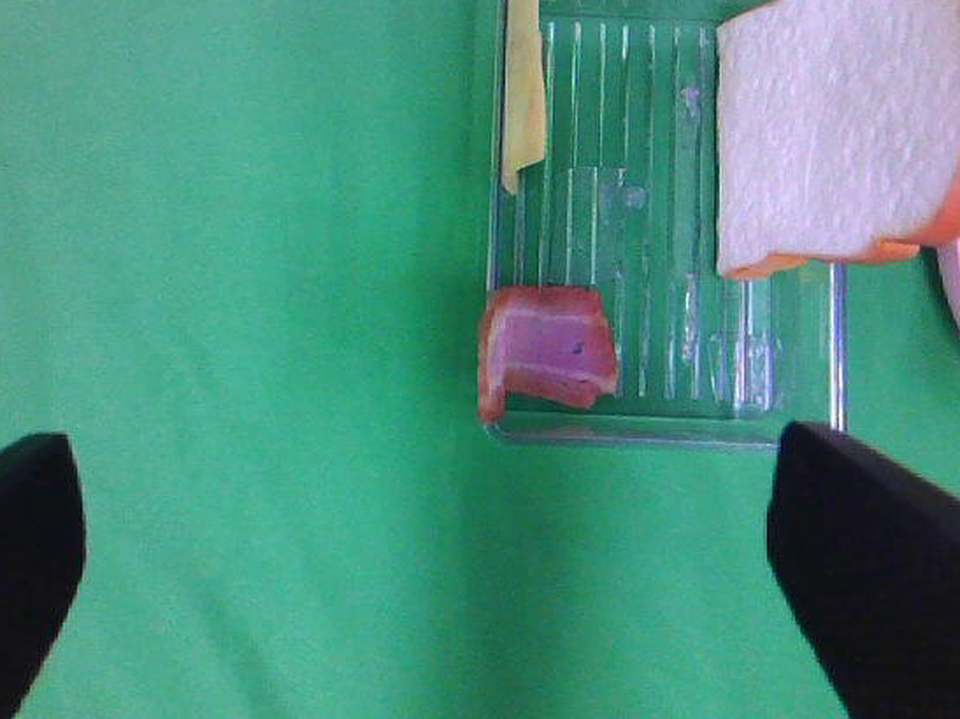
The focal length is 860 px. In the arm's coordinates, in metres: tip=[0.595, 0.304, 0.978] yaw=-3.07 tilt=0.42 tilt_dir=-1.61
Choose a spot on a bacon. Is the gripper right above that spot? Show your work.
Bacon: pixel (544, 335)
Going straight down, the gripper lands at: (386, 370)
Offset right in the picture ~ 0.066 m
Offset up in the picture ~ 0.016 m
Picture right, in the arm's axes = (cos(yaw), sin(yaw)) = (cos(-3.07), sin(-3.07)) = (-0.997, -0.072)
Picture up, in the arm's axes = (-sin(yaw), cos(yaw)) = (0.072, -0.997)
Move = offset right * picture right + offset up * picture up = 0.066 * (-0.997, -0.072) + 0.016 * (0.072, -0.997) = (-0.065, -0.021) m
Target = tip + move = (0.595, 0.304) + (-0.065, -0.021) = (0.530, 0.283) m
Length of the move = sqrt((-0.065)**2 + (-0.021)**2) = 0.068 m
Lined up (within 0.02 m)? 0.068 >= 0.02, so no
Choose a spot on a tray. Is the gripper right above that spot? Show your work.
Tray: pixel (729, 360)
Going straight down, the gripper lands at: (386, 370)
Offset right in the picture ~ 0.147 m
Offset up in the picture ~ 0.007 m
Picture right, in the arm's axes = (cos(yaw), sin(yaw)) = (cos(-3.07), sin(-3.07)) = (-0.997, -0.072)
Picture up, in the arm's axes = (-sin(yaw), cos(yaw)) = (0.072, -0.997)
Move = offset right * picture right + offset up * picture up = 0.147 * (-0.997, -0.072) + 0.007 * (0.072, -0.997) = (-0.146, -0.018) m
Target = tip + move = (0.595, 0.304) + (-0.146, -0.018) = (0.449, 0.286) m
Length of the move = sqrt((-0.146)**2 + (-0.018)**2) = 0.147 m
Lined up (within 0.02 m)? 0.147 >= 0.02, so no
